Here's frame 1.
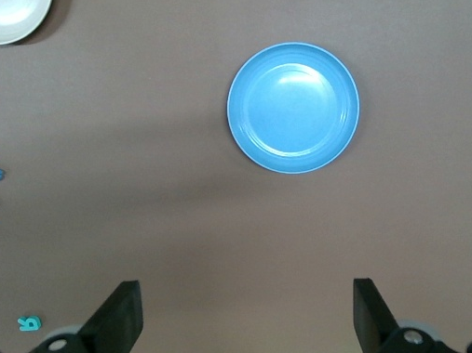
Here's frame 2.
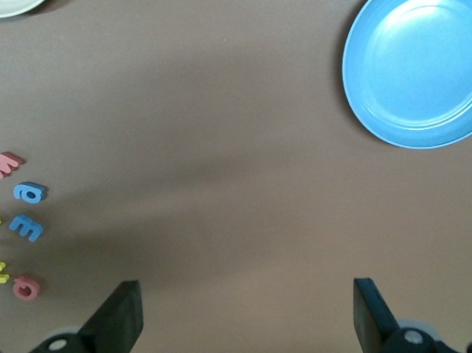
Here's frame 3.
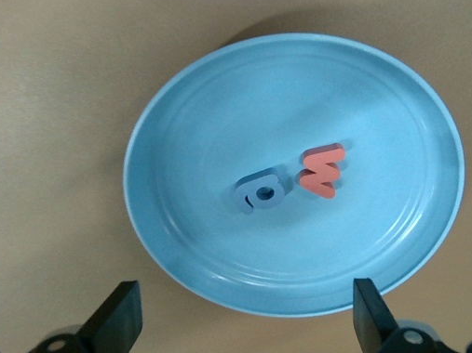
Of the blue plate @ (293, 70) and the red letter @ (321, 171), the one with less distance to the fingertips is the red letter.
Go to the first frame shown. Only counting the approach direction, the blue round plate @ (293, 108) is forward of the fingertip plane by 0.406 metres.
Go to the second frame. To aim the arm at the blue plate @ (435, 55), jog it 0.196 metres right and 0.142 metres up.
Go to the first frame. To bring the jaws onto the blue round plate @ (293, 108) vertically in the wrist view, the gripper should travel 0.084 metres up.
